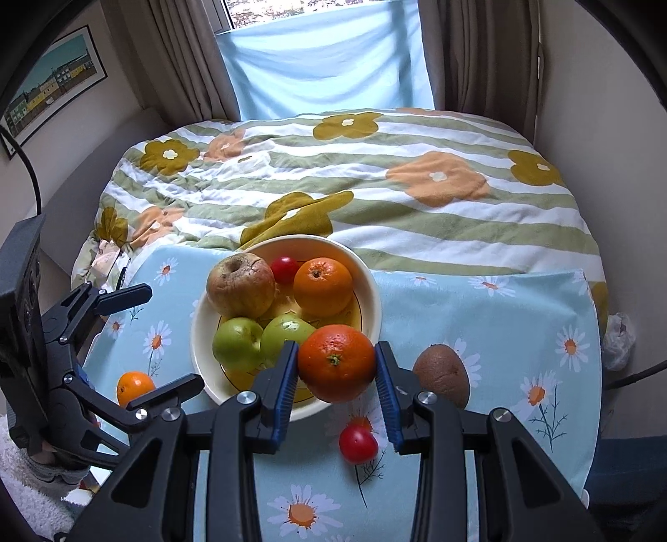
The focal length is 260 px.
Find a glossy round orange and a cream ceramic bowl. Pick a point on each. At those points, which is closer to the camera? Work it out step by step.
Glossy round orange: pixel (337, 358), depth ≈ 10.1 cm
Cream ceramic bowl: pixel (302, 247), depth ≈ 28.6 cm
Compare the depths: 10.1 < 28.6
Closer to the camera: glossy round orange
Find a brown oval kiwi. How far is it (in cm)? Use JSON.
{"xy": [441, 371], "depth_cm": 18.1}
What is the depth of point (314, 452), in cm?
19.2
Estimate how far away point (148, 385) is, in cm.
22.7
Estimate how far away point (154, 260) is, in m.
0.38
